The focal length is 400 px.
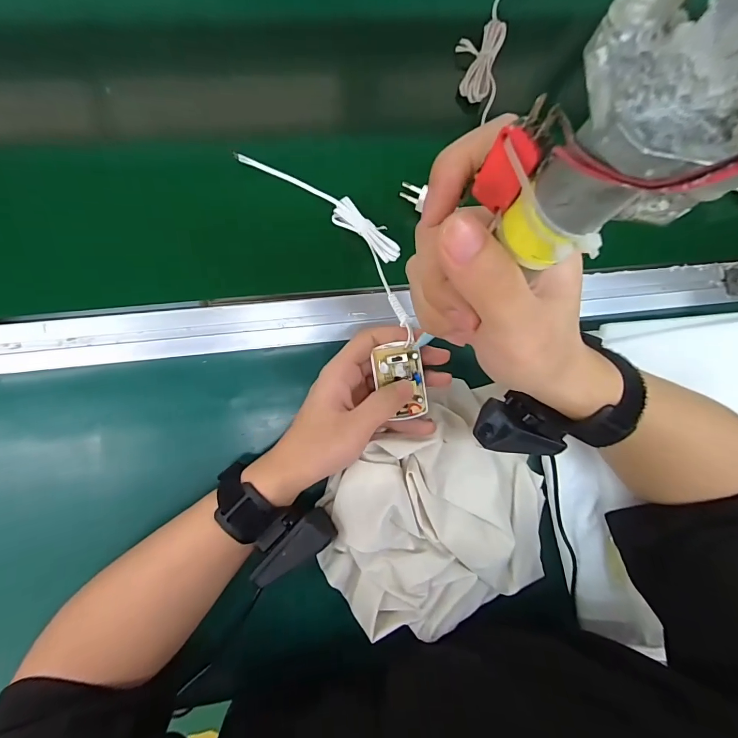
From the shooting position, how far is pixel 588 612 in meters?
0.345

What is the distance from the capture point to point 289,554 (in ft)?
0.983

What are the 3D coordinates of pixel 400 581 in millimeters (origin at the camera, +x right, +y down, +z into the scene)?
(25, 169, 316)

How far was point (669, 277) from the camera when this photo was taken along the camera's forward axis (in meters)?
0.397

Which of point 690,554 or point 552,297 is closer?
point 552,297

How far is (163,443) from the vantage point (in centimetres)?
37.3

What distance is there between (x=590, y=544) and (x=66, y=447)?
0.448 m

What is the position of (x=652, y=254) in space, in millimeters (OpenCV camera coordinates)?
(375, -151, 523)

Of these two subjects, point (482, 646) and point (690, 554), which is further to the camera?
point (482, 646)

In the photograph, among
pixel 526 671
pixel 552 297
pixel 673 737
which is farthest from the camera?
pixel 526 671

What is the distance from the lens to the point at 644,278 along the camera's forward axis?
39.4 cm

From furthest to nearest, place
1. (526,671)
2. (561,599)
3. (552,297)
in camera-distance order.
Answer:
1. (561,599)
2. (526,671)
3. (552,297)

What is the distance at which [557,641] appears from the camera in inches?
11.88

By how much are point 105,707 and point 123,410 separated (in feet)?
0.680

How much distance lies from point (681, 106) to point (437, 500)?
0.300 m

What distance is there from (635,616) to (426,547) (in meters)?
0.184

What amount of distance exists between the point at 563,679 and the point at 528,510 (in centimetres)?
11.9

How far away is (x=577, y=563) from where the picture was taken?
34.5 centimetres

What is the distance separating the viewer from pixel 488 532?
33.1 cm

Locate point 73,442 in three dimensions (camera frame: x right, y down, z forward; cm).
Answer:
(-24.3, 6.1, 32.6)

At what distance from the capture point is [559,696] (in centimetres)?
28.5

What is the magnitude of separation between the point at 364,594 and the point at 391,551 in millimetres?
40

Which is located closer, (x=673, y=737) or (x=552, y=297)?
(x=552, y=297)
